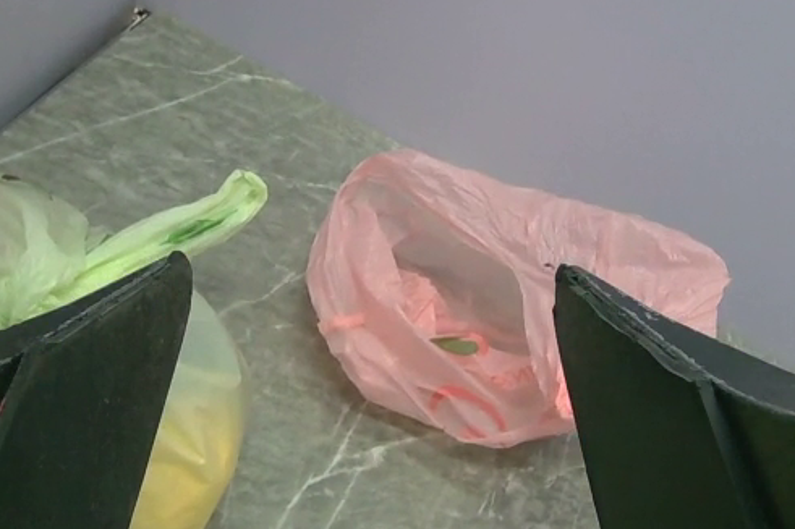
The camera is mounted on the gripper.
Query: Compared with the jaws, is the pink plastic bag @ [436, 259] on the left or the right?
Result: right
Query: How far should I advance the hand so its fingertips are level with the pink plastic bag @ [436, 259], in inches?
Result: around 9.7 inches
